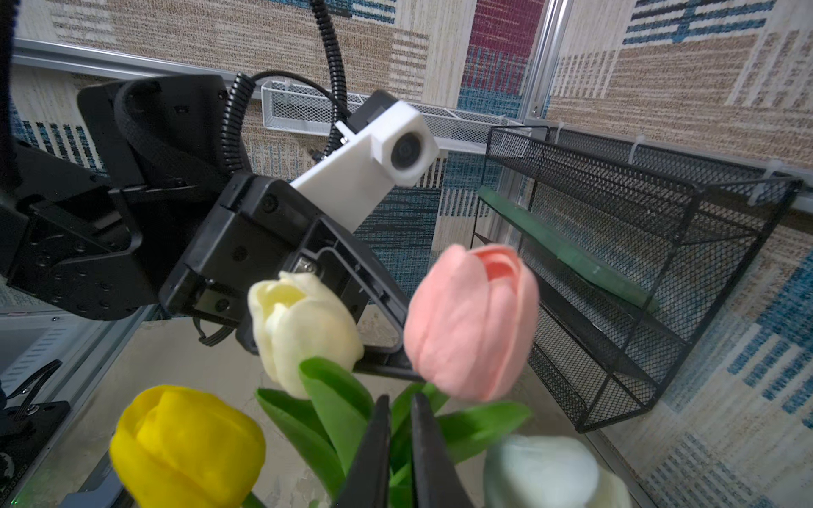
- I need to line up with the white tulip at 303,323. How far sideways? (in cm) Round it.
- 3 cm to the left.
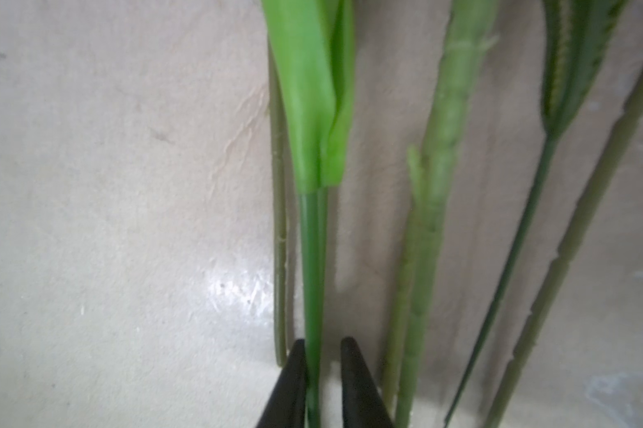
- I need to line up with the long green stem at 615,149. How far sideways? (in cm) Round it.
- 8 cm to the right.
